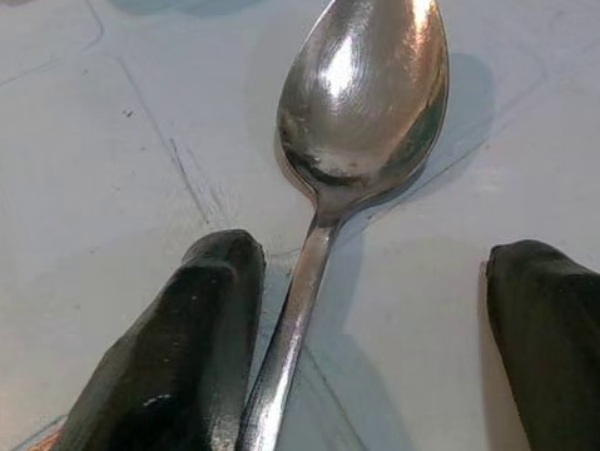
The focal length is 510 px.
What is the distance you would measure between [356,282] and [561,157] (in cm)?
6.2

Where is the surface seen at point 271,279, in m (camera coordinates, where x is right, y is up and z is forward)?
(-0.006, -0.011, 0.108)

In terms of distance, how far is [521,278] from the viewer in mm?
90

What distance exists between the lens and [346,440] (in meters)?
0.090

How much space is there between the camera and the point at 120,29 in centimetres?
17.2

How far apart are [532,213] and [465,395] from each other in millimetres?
46

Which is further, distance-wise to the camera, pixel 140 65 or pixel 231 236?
pixel 140 65

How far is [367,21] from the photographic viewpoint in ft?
0.398

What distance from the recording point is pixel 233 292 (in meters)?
0.082

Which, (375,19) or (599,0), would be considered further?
(599,0)

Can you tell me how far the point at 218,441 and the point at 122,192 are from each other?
0.246 ft

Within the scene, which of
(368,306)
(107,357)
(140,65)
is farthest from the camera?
(140,65)

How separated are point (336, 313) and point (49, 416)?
57 millimetres

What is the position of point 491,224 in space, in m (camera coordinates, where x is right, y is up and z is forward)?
(0.043, 0.000, 0.112)

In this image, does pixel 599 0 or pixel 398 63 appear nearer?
pixel 398 63

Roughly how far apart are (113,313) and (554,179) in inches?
4.09

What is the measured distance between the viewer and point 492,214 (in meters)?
0.113

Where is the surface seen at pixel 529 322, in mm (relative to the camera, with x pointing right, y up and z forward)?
(39, -17, 85)

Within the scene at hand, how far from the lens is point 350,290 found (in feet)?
0.347

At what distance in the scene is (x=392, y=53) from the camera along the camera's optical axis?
12.0 centimetres

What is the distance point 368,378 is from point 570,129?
0.279ft

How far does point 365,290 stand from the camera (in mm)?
105

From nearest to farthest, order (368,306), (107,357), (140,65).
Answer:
(107,357)
(368,306)
(140,65)
